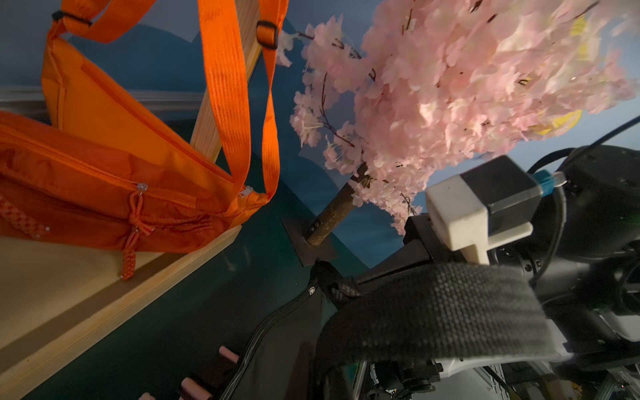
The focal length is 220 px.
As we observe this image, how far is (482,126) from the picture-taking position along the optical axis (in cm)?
32.4

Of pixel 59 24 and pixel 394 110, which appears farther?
pixel 394 110

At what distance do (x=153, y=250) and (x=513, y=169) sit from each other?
1.287 ft

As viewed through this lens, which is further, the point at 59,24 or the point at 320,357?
the point at 59,24

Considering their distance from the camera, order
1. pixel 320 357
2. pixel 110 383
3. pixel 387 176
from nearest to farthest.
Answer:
1. pixel 320 357
2. pixel 110 383
3. pixel 387 176

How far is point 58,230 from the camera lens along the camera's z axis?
0.246 metres

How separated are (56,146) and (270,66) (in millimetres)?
238

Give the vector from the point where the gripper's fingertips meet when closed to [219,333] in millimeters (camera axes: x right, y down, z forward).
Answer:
(-156, 129, 264)

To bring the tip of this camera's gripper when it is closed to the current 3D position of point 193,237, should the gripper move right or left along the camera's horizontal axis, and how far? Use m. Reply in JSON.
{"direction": "left", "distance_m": 0.182}

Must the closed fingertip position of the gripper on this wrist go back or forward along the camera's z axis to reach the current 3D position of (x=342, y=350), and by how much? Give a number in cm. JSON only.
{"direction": "back", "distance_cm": 3.4}

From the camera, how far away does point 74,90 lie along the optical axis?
265mm

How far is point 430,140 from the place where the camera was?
1.045 feet

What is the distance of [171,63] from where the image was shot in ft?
1.631

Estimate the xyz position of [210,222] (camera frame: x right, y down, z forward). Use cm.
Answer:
(-15.4, 1.2, 32.6)

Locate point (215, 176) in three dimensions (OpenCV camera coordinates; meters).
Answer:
(-0.160, -0.055, 0.355)

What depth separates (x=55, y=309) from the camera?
10.37 inches

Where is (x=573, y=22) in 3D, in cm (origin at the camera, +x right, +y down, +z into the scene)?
(25.1, -17.6, 21.9)

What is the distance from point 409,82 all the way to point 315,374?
29.5 cm

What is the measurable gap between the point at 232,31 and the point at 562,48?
1.105 feet

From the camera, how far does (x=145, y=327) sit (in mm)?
310

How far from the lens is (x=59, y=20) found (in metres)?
0.219

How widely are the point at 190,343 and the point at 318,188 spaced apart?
47.3 cm

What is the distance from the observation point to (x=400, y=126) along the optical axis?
345mm

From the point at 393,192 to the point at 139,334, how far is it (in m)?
0.488

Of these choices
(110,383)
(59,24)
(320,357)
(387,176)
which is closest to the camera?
(320,357)

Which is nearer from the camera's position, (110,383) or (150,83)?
(110,383)

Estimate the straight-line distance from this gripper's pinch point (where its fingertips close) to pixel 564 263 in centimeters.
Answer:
21.5
